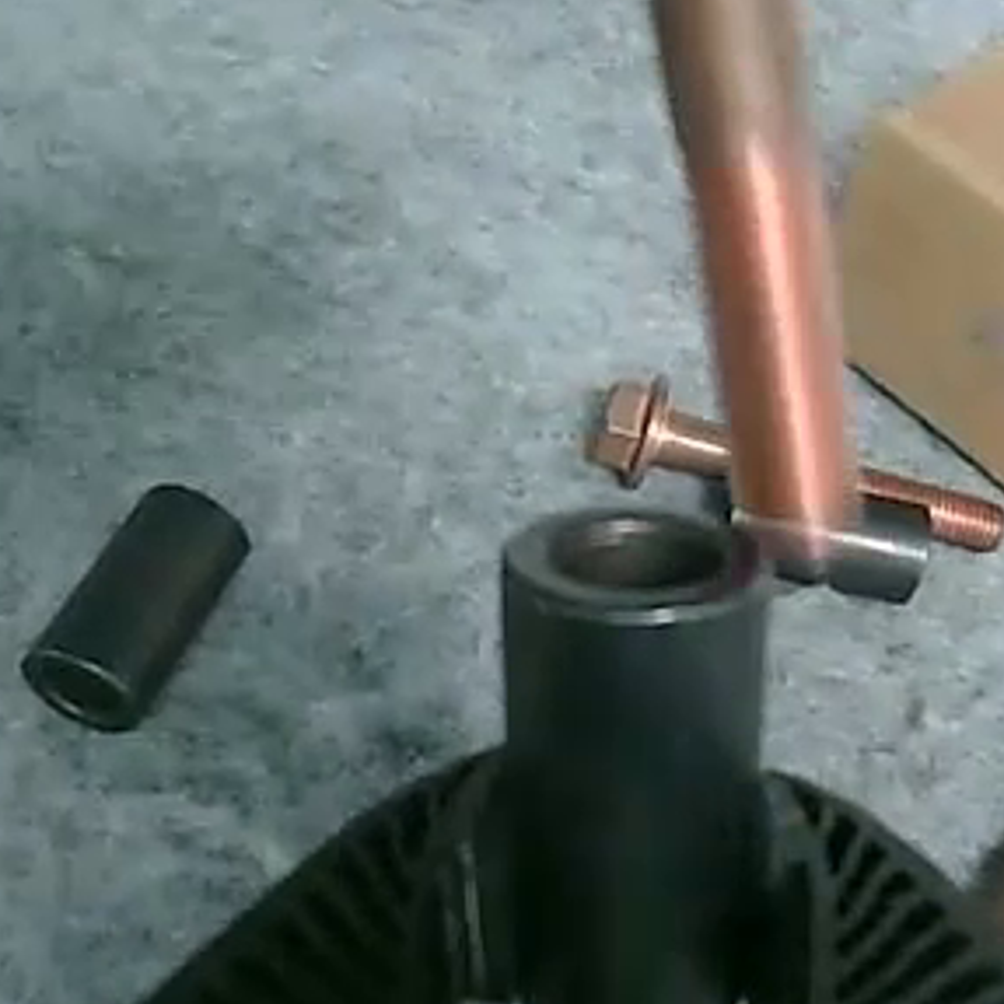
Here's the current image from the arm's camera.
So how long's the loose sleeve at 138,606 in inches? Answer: Estimated 1.5 inches.
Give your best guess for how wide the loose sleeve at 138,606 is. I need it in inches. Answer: Roughly 0.7 inches.
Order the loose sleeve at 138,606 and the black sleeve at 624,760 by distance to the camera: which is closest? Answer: The black sleeve is closest.
